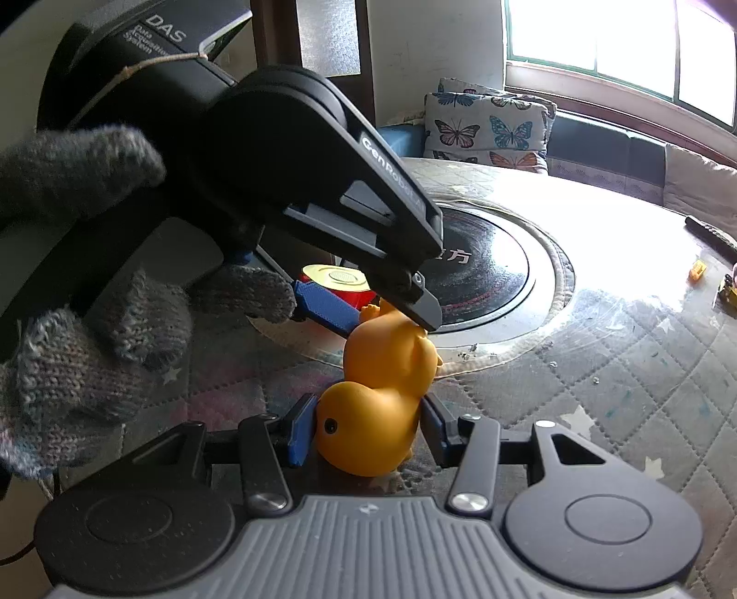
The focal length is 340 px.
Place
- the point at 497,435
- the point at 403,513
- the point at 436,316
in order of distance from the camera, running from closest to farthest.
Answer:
the point at 403,513 → the point at 497,435 → the point at 436,316

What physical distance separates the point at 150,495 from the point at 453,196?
454mm

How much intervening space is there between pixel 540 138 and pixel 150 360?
66.86 inches

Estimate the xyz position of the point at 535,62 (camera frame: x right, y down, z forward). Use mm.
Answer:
(1198, -1823, 1709)

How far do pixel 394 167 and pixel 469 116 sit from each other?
5.278 feet

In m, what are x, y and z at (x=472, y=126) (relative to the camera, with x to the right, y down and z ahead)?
(0.488, -0.892, 1.364)

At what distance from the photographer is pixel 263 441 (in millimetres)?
79

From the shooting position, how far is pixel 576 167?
1419mm

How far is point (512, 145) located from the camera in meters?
1.323

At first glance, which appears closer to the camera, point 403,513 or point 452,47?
point 403,513

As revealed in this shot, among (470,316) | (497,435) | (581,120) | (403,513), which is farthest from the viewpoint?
(581,120)

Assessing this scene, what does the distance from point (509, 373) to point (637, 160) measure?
6.210 ft

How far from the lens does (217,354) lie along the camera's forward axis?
22.8 cm

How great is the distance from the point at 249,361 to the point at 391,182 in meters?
0.168

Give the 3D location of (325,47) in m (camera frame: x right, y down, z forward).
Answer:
(-0.307, -1.978, 1.911)

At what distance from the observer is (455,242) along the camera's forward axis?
0.335 meters

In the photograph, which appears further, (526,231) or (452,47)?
(452,47)

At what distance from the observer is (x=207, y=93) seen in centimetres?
7.1

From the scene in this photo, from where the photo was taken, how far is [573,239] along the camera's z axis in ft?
1.075

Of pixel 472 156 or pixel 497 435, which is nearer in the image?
pixel 497 435

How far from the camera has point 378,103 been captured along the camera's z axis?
5.861ft

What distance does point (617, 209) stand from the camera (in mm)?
406

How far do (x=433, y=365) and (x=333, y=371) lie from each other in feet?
0.278
